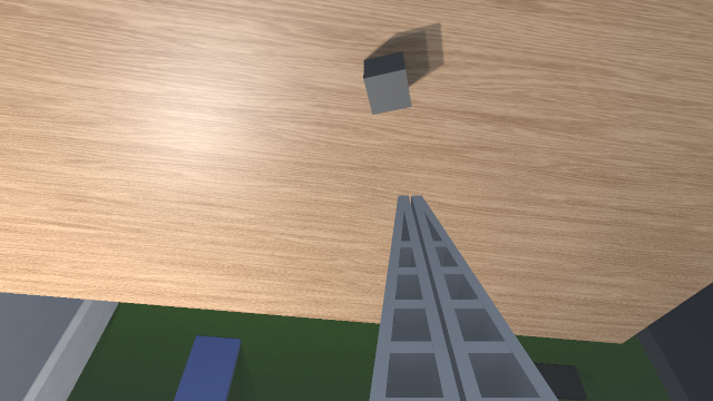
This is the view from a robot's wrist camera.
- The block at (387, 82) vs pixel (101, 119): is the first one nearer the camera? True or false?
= true
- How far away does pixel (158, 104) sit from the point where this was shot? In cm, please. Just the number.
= 31.4
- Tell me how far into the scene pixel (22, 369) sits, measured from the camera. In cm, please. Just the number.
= 114.6
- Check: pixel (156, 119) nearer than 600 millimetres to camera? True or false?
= true
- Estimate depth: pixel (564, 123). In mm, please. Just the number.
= 318
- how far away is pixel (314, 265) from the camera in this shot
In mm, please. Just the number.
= 475
